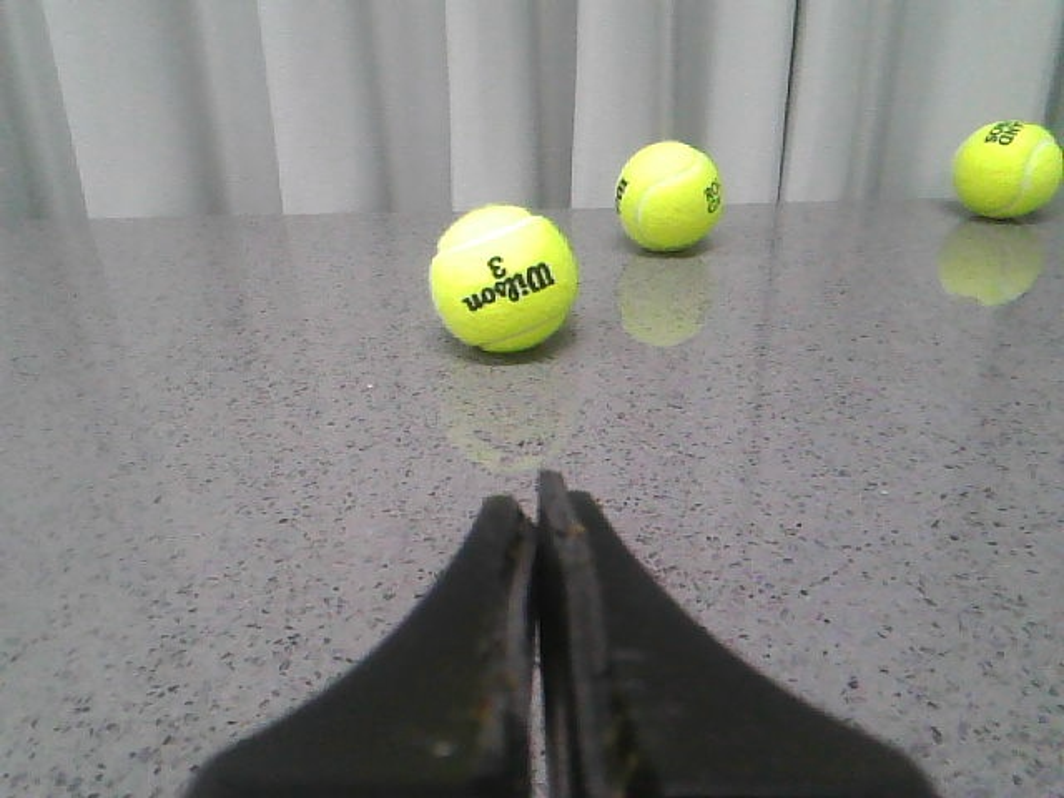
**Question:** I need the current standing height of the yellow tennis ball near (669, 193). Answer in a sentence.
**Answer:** I'd say 63 mm.

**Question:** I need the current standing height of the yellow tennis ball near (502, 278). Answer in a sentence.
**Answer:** It's 65 mm tall.

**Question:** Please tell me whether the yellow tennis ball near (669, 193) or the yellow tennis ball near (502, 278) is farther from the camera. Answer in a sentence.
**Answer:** The yellow tennis ball near (669, 193) sits farther back.

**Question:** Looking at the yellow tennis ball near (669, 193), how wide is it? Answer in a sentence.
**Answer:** It measures about 66 mm.

